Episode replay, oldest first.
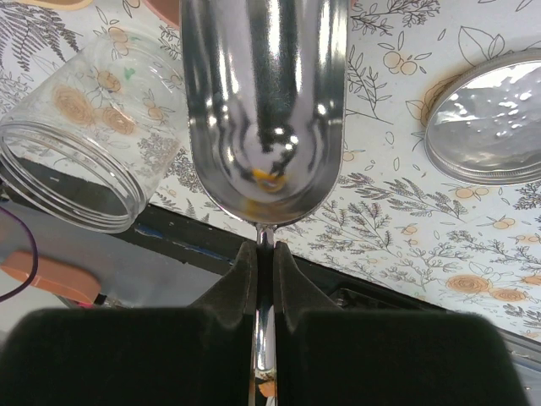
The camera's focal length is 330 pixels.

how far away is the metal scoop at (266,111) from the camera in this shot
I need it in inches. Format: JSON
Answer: {"answer_in": 4.3}
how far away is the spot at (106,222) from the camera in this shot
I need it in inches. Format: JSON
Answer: {"answer_in": 8.6}
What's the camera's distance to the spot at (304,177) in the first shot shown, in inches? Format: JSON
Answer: {"answer_in": 4.8}
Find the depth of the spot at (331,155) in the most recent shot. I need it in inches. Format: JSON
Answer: {"answer_in": 4.8}
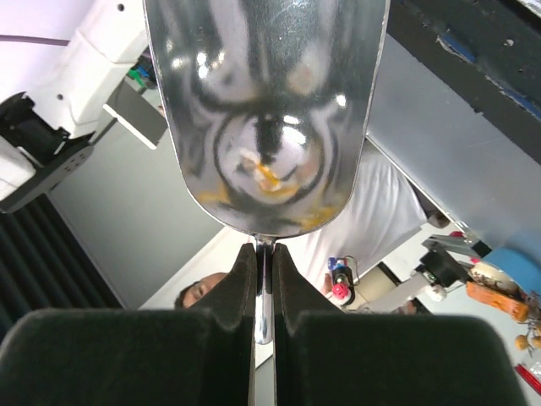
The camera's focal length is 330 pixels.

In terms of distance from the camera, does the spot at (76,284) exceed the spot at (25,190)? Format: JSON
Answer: {"answer": true}
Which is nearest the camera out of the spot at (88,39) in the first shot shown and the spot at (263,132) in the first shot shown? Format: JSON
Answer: {"answer": "spot at (263,132) in the first shot shown"}
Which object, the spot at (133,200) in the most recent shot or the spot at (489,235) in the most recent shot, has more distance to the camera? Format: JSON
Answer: {"answer": "spot at (133,200) in the most recent shot"}
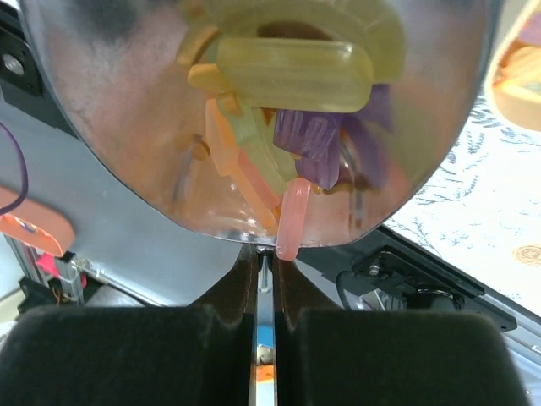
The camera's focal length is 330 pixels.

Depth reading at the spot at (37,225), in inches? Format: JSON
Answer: {"answer_in": 21.2}
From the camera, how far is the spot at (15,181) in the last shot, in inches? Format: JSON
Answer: {"answer_in": 21.0}
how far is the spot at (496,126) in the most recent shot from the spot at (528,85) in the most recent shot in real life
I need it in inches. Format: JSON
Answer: {"answer_in": 1.8}
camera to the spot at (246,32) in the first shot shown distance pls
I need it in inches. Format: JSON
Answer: {"answer_in": 3.8}
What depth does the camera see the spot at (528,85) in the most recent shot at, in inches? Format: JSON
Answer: {"answer_in": 7.7}
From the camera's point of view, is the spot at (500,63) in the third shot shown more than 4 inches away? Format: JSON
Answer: {"answer": true}
